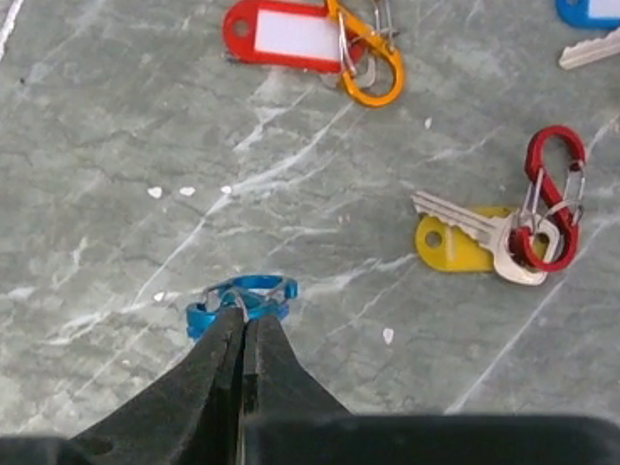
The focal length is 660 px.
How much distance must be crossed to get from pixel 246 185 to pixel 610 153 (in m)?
0.131

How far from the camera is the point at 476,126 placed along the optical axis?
0.777ft

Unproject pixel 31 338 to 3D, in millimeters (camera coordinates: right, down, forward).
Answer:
(-93, 35, 215)

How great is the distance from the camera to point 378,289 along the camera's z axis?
0.229m

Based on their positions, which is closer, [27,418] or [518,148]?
[27,418]

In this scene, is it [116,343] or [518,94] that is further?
[518,94]

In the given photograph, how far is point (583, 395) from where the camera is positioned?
0.234m

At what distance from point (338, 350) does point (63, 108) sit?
4.92 inches

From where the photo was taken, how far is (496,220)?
0.231 metres

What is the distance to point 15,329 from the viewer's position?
215 millimetres

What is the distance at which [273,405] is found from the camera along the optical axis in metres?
0.089

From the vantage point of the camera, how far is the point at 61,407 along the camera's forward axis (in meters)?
0.215

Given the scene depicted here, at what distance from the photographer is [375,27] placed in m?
0.235

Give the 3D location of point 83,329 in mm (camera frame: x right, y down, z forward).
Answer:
(-76, 33, 217)

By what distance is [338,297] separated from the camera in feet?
0.746

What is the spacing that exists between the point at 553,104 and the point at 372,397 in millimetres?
122

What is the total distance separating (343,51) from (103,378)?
0.447 feet

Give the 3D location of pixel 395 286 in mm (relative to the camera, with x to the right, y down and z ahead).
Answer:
(29, 19, 230)

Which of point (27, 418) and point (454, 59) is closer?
point (27, 418)

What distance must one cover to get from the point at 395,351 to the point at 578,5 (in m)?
0.139
